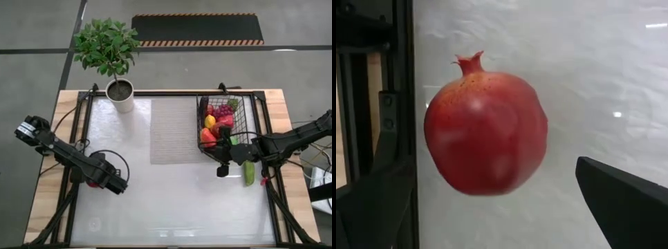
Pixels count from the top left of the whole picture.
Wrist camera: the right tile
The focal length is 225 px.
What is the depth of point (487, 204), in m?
0.213
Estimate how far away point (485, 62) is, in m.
0.186
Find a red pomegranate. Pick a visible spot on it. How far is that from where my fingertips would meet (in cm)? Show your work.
Where the fingertips would meet: pixel (497, 165), depth ~ 11.0 cm
Red pomegranate: pixel (485, 128), depth ~ 12.3 cm
Ahead = object depth - fingertip depth = 12.3 - 11.0 = 1.3 cm
Right of the fingertips ~ -0.5 cm
Down from the fingertips ~ -1.8 cm
Distance = sqrt(ahead**2 + right**2 + down**2) = sqrt(1.3**2 + (-0.5)**2 + (-1.8)**2) = 2.3 cm
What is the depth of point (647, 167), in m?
0.162
